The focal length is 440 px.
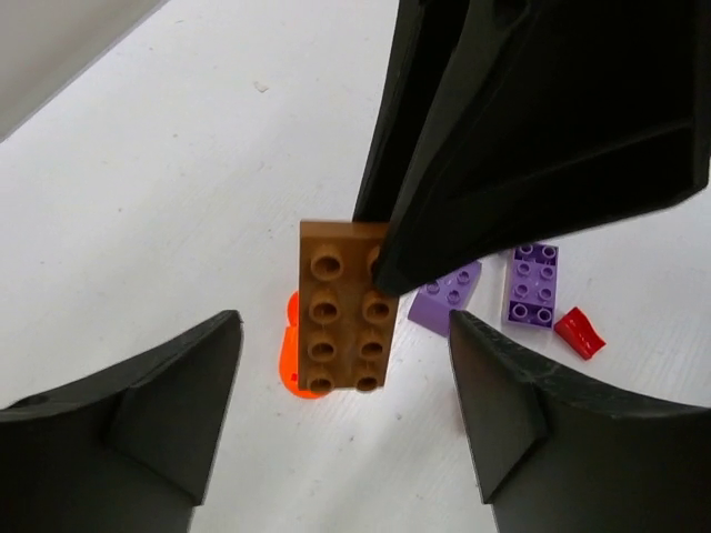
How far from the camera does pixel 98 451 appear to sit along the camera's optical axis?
0.070 metres

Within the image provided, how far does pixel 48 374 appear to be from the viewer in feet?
1.065

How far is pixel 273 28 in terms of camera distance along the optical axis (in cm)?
44.9

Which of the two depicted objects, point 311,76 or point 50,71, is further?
point 50,71

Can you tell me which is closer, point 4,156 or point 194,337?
point 194,337

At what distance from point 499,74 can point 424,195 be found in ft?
0.100

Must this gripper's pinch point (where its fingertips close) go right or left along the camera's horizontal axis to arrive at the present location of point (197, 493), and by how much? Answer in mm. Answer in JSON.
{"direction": "left", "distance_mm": 36}

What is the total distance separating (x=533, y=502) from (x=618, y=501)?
2.4cm

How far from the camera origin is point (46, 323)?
341 mm

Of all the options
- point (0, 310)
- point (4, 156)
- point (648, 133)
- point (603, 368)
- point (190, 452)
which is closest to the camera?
point (648, 133)

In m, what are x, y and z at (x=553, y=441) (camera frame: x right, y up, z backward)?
(0.031, -0.027, -0.069)

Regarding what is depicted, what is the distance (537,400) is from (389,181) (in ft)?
0.225

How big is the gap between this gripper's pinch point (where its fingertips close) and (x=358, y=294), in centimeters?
2.3

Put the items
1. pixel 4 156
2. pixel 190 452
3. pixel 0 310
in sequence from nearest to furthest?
pixel 190 452 < pixel 0 310 < pixel 4 156

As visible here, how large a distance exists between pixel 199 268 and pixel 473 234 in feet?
0.931

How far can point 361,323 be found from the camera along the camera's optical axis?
5.33 inches

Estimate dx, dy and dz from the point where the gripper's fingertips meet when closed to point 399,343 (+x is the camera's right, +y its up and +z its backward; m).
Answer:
(0.035, -0.035, -0.164)

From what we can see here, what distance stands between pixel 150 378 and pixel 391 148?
78 millimetres

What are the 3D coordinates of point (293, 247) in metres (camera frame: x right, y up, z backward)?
(-0.052, 0.021, -0.349)

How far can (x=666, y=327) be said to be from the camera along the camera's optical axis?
30.2cm

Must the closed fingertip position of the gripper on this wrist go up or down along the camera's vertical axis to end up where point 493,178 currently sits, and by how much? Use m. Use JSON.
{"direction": "up", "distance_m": 0.037}

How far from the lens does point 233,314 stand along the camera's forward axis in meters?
0.146

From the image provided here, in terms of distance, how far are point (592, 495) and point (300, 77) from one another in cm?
43.0

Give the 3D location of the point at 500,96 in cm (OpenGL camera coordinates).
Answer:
(2.7, 3.3, -8.1)

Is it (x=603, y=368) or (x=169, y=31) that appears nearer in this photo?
(x=603, y=368)

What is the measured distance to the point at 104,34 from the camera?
0.475 metres

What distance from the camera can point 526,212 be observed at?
0.110 m
